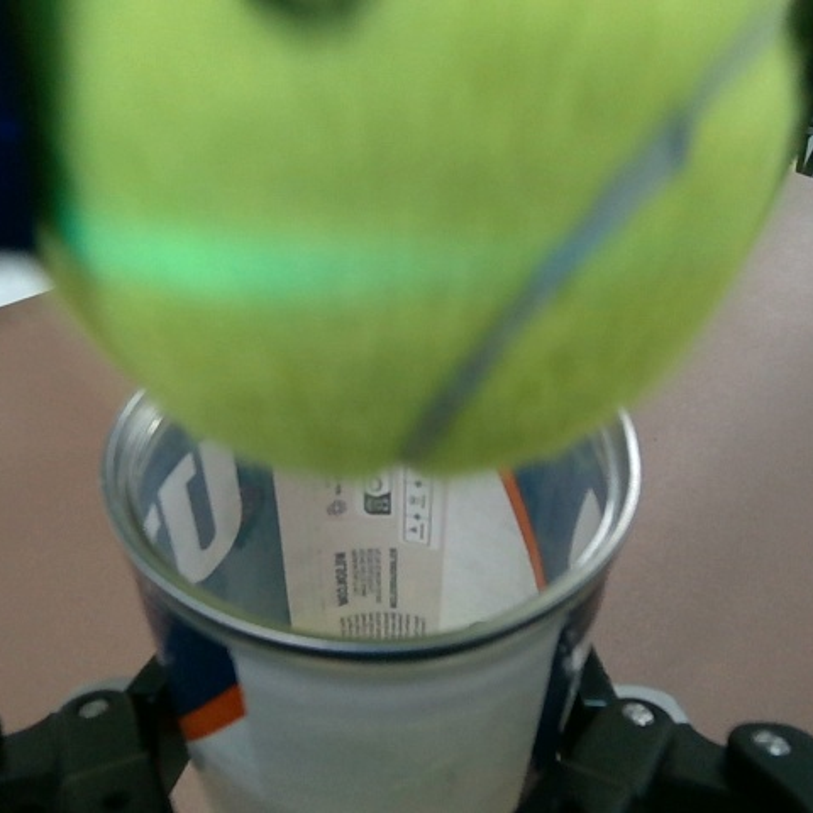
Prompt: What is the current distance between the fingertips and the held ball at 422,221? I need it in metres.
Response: 0.128

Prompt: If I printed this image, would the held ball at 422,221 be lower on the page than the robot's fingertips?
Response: no

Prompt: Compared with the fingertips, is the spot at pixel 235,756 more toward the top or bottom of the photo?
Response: bottom

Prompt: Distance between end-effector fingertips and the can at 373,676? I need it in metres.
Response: 0.082

